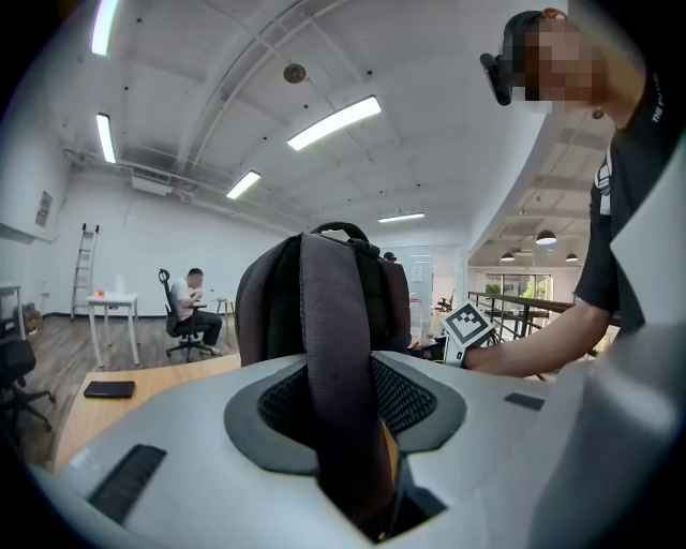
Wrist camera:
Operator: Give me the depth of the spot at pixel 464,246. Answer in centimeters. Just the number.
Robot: 416.0
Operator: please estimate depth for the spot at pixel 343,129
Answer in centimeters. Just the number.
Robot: 228.8
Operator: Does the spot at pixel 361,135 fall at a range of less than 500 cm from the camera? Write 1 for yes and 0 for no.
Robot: 1
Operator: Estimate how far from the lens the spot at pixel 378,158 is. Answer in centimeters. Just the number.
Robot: 299.5
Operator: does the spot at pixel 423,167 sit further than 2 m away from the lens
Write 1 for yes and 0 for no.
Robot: 1
